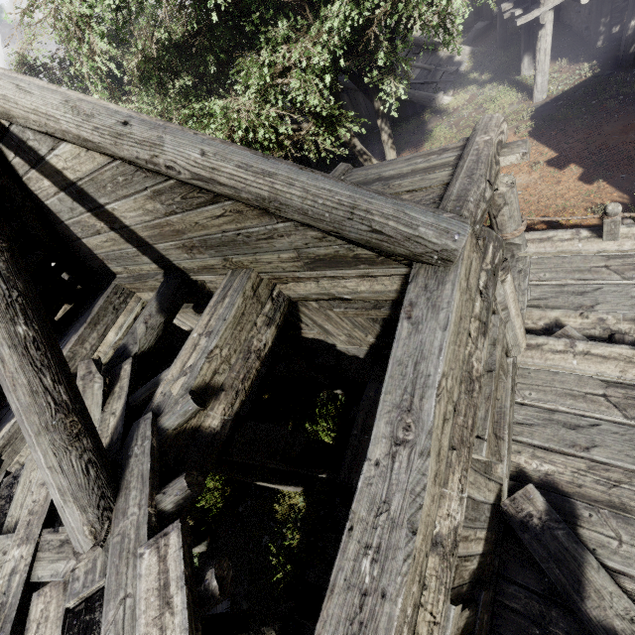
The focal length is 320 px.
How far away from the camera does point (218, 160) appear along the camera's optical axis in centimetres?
255

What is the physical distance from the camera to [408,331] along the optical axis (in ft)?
7.94

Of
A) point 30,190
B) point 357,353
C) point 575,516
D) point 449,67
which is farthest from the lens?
point 449,67

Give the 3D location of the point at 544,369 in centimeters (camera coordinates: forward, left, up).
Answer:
(454, -324, -75)

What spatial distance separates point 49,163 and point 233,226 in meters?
2.41

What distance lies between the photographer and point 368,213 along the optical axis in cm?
242

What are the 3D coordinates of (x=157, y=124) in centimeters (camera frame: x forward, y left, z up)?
(264, 133, 161)

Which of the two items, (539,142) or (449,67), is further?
(449,67)

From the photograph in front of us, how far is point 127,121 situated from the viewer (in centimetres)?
264

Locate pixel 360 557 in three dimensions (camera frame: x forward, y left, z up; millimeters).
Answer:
(1816, -247, -1371)

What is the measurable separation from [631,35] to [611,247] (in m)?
10.8

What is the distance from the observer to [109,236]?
16.0 ft

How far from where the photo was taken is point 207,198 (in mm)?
3123

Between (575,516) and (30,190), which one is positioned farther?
(30,190)

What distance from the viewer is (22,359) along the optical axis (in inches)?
103

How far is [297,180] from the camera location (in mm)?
2484

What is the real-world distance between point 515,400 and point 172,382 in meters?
4.54

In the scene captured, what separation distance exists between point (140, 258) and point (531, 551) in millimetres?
6562

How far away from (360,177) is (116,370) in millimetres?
4397

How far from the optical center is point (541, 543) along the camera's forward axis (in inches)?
138

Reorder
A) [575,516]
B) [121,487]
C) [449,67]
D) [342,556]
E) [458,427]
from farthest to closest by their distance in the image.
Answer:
[449,67]
[575,516]
[121,487]
[458,427]
[342,556]

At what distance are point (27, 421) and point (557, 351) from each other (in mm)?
6042
